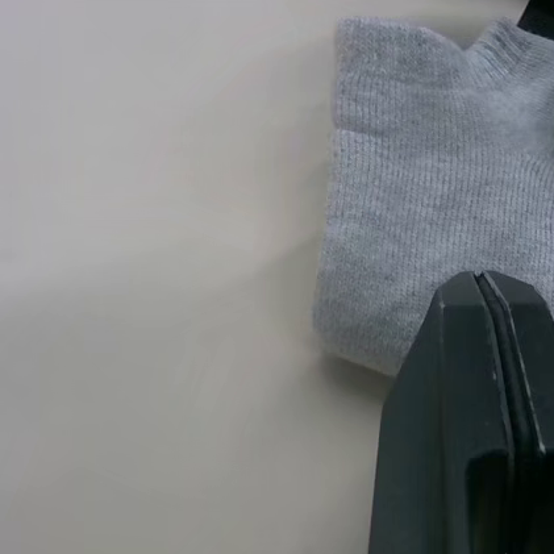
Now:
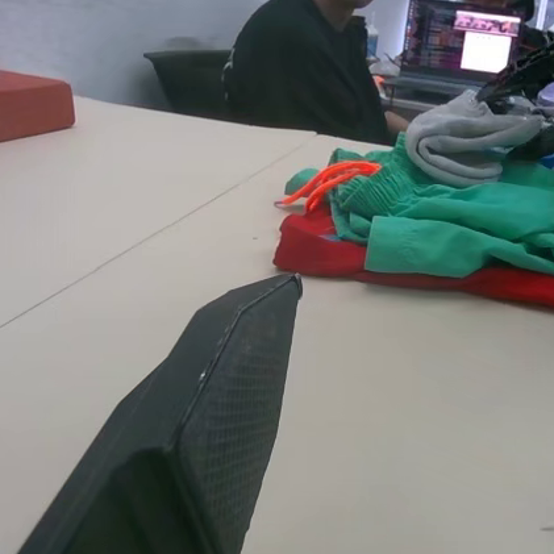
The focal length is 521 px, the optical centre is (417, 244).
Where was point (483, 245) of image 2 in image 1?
out of view
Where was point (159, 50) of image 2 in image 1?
out of view
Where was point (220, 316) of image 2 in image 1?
on the gripper
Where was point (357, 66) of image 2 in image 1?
out of view
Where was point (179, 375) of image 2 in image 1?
on the gripper
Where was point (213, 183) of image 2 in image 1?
out of view
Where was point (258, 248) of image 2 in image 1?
out of view
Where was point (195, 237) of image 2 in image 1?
out of view
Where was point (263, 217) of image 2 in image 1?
out of view
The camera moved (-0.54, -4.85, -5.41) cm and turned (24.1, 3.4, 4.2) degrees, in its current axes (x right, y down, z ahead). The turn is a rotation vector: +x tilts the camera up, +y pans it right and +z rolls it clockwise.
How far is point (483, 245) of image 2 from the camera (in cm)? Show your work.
Match in image 1: out of view, so can't triangulate
Depth ≈ 35.0 cm
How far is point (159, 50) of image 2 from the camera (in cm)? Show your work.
Match in image 1: out of view, so can't triangulate
Depth ≈ 88.6 cm
